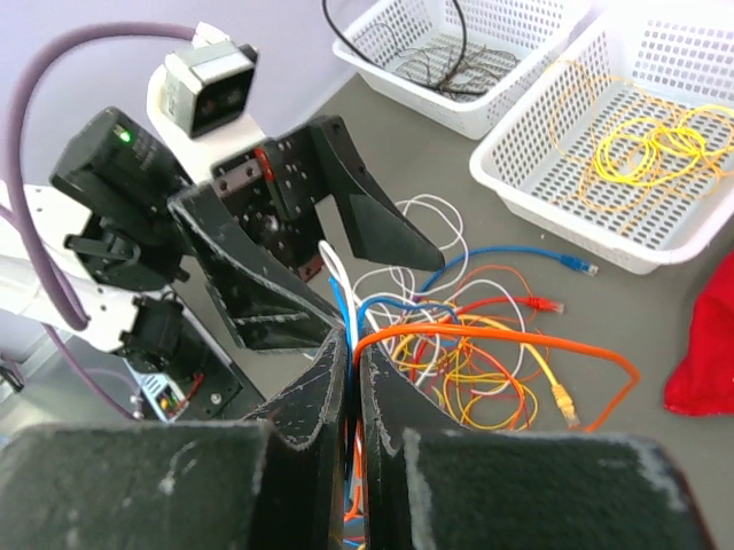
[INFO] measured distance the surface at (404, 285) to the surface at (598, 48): 417 millimetres
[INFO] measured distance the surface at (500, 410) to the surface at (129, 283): 394 millimetres
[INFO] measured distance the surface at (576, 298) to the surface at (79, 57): 755 millimetres
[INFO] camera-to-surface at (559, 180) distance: 612 millimetres
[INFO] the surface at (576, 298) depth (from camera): 532 millimetres
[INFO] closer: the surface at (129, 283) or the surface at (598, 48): The surface at (129, 283)
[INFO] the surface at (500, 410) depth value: 497 millimetres
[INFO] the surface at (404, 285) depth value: 615 millimetres
